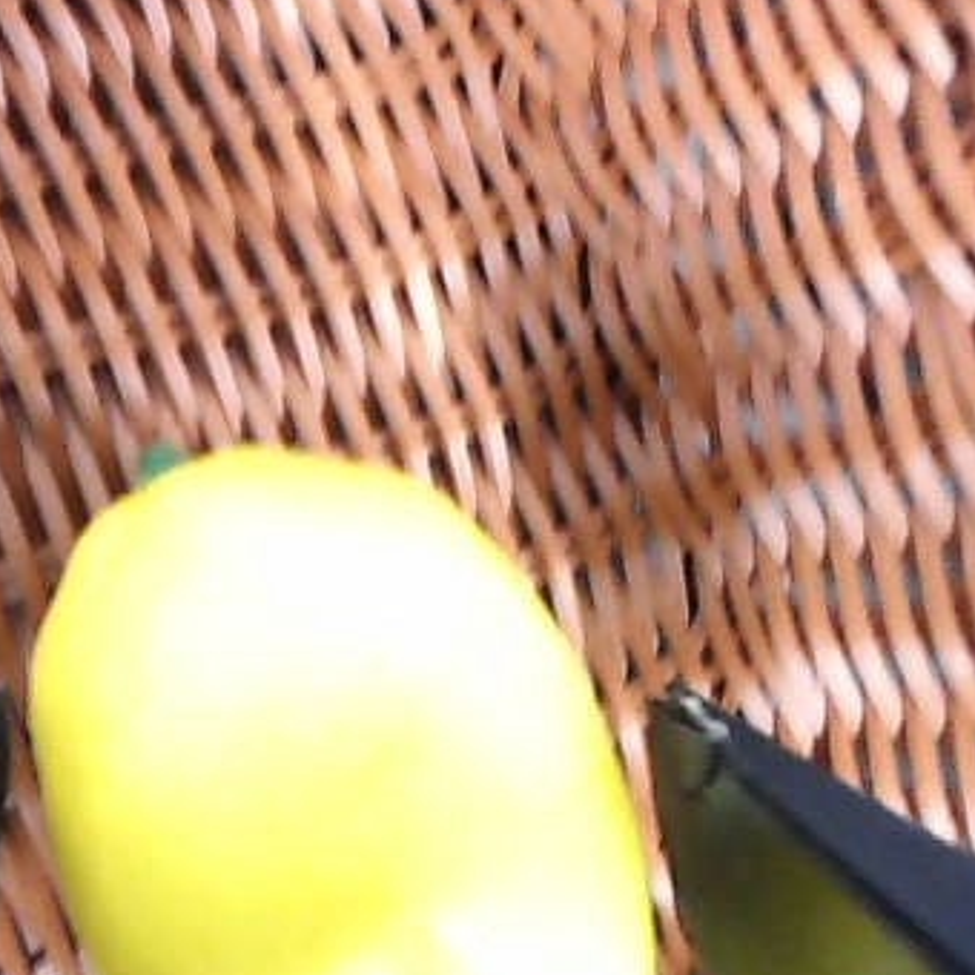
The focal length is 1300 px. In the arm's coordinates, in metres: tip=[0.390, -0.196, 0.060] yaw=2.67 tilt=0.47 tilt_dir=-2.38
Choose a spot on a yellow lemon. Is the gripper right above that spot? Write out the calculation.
Yellow lemon: at (342, 815)
Where the gripper would land: (344, 782)
Error right in the image ≈ -0.003 m
Error up in the image ≈ -0.001 m
Image right, in the arm's axes = (cos(yaw), sin(yaw)) = (cos(2.67), sin(2.67)) = (-0.891, 0.454)
Image up, in the arm's axes = (-sin(yaw), cos(yaw)) = (-0.454, -0.891)
Move = error right × image right + error up × image up = -0.003 × (-0.891, 0.454) + (-0.001) × (-0.454, -0.891) = (0.003, 0.000) m
New position = tip + move = (0.390, -0.196) + (0.003, 0.000) = (0.393, -0.196) m
Length of the move = √(0.003² + 0.000²) = 0.003 m
Lined up (within 0.02 m)? 0.003 < 0.02, so yes
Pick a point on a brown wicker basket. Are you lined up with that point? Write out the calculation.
Brown wicker basket: at (253, 207)
Where the gripper would land: (344, 782)
Error right in the image ≈ -0.004 m
Error up in the image ≈ 0.067 m
Image right, in the arm's axes = (cos(yaw), sin(yaw)) = (cos(2.67), sin(2.67)) = (-0.891, 0.454)
Image up, in the arm's axes = (-sin(yaw), cos(yaw)) = (-0.454, -0.891)
Move = error right × image right + error up × image up = -0.004 × (-0.891, 0.454) + 0.067 × (-0.454, -0.891) = (-0.027, -0.062) m
New position = tip + move = (0.390, -0.196) + (-0.027, -0.062) = (0.363, -0.258) m
Length of the move = √((-0.027)² + (-0.062)²) = 0.068 m
Lined up (within 0.02 m)? 0.068 ≥ 0.02, so no
